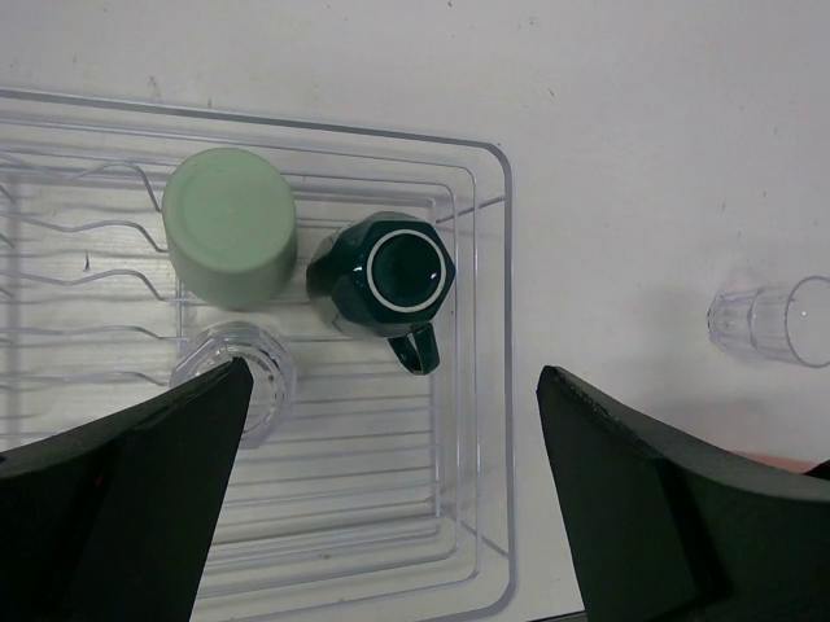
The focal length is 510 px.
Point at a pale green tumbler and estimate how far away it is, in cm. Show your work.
Location: (228, 213)
Edges: (166, 231), (295, 225)
Apparent size = sqrt((295 - 166)**2 + (231 - 225)**2) = 129 px
Physical size ~ 5.8 cm
Depth = focal length * physical size / apparent size = 510 * 5.8 / 129 = 22.9 cm
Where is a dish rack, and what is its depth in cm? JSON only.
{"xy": [372, 502], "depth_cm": 41.5}
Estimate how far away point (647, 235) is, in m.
0.50
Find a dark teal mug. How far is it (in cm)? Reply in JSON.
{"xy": [379, 277], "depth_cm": 27.8}
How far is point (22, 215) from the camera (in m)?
0.34
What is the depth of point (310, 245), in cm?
40.1
